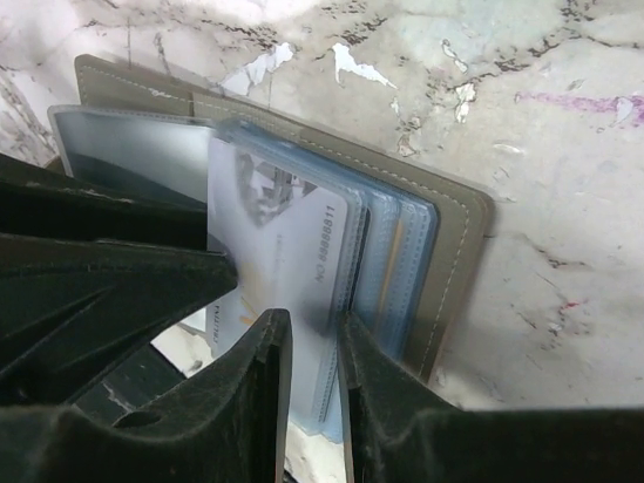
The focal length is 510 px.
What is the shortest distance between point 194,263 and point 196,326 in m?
0.077

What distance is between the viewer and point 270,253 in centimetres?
15.4

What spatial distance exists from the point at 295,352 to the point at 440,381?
0.154 feet

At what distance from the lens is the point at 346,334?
12.0 centimetres

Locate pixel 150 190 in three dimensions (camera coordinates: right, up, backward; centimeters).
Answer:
(-6.1, 1.8, -18.2)

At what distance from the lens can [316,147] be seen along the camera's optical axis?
0.149m

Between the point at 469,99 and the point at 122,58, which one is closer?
the point at 469,99

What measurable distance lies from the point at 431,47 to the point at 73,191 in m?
0.115

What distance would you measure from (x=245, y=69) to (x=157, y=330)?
0.087 m

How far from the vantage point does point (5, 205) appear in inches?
6.07

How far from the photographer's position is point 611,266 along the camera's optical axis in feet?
0.362

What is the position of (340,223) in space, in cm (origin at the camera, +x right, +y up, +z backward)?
(0.5, 0.5, -13.3)

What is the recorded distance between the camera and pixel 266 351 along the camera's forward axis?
0.108 meters

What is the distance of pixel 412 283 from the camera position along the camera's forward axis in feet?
0.442

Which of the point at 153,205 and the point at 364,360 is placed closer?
the point at 364,360

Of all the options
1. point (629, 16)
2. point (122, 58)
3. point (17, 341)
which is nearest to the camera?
point (629, 16)

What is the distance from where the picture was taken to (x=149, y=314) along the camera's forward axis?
16.2cm

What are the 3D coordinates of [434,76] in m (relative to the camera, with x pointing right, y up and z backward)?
(0.027, 0.039, -0.121)

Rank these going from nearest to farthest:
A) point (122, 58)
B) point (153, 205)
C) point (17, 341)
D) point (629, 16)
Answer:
point (629, 16), point (17, 341), point (153, 205), point (122, 58)

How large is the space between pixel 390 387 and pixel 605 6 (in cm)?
8.2

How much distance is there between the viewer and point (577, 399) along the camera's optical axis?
0.126m

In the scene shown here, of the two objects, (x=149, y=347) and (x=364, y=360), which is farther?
(x=149, y=347)

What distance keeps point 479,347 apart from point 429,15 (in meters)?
0.086
